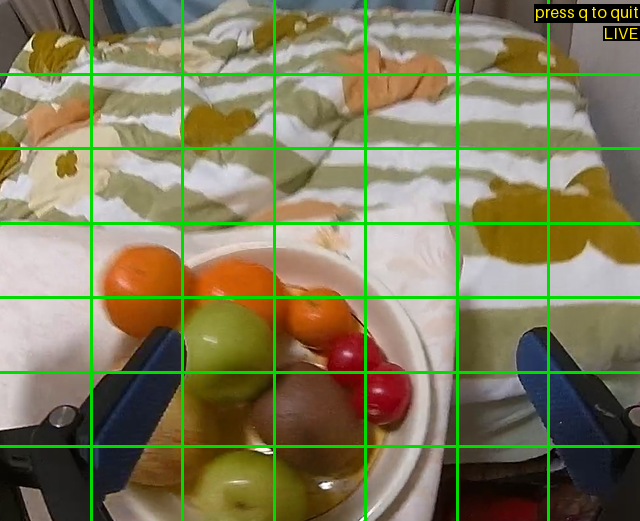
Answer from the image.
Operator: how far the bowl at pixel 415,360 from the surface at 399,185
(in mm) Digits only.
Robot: 371
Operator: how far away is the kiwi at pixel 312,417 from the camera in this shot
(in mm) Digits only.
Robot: 182
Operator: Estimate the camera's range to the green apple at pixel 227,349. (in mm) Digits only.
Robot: 174
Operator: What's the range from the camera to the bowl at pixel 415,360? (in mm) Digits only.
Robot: 202
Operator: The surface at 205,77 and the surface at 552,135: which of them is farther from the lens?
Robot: surface at 205,77
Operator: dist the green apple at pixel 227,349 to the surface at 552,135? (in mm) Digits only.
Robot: 636
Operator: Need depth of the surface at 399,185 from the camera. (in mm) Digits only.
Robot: 533
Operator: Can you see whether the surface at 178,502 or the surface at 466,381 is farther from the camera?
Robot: surface at 466,381
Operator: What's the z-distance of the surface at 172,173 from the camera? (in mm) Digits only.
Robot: 680
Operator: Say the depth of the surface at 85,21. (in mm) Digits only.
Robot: 1163
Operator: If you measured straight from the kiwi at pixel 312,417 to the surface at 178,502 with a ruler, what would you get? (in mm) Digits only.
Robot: 106
